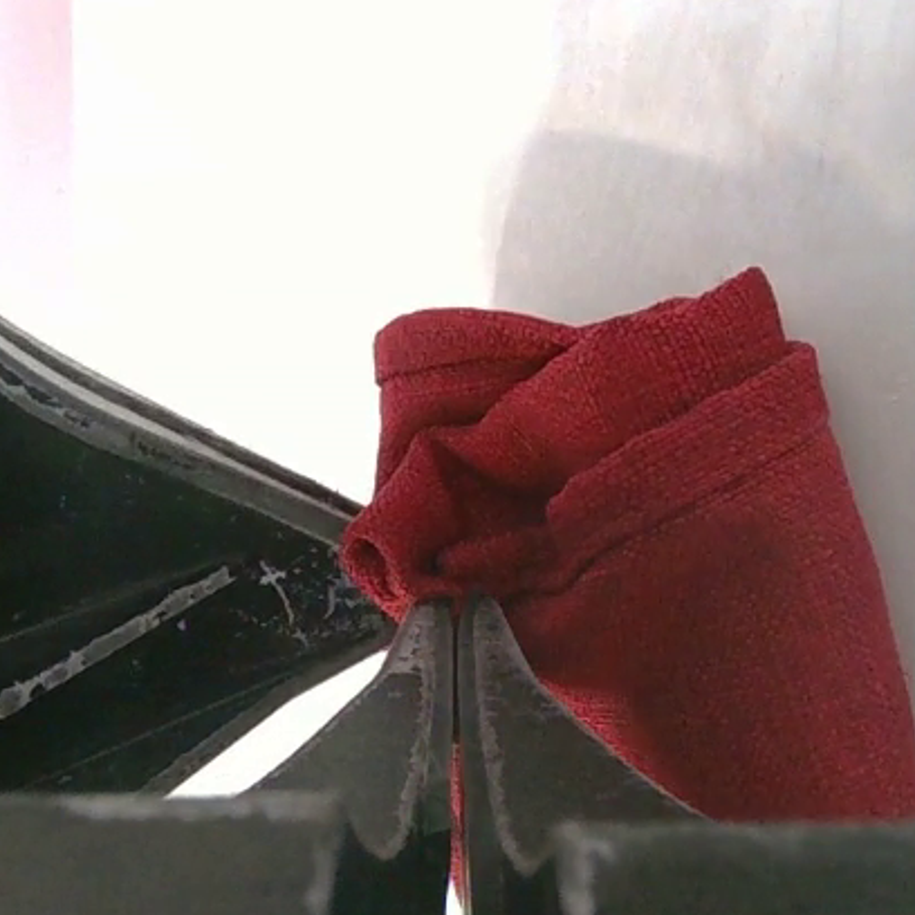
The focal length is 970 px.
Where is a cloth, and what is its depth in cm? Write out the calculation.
Location: (615, 483)
Edge pixels: (375, 600), (867, 539)
Span in the image = √((867 - 375)² + (600 - 539)²) = 496 px
Real span ≈ 6.7 cm
Depth = focal length × real span / span in the image = 970 × 6.7 / 496 = 13.1 cm
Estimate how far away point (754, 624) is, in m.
0.118
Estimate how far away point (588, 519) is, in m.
0.125
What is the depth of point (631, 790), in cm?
8.0
